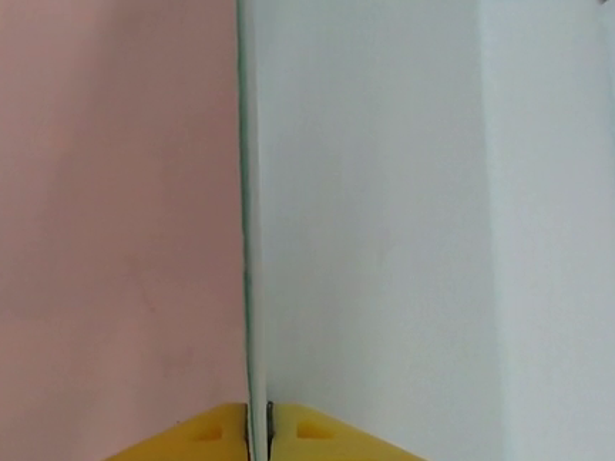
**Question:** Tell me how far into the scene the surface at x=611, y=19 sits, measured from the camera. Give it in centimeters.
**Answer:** The camera is 17.8 cm from the surface at x=611, y=19.

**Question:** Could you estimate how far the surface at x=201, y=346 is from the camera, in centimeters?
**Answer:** The camera is 21.7 cm from the surface at x=201, y=346.

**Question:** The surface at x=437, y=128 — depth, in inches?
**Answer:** The depth is 7.2 in.

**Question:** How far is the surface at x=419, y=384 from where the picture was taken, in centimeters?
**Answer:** Roughly 17.9 cm from the viewpoint.

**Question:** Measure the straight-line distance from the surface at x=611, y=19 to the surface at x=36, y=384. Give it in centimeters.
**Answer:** roughly 25.9 cm

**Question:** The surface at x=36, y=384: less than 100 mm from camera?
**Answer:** no

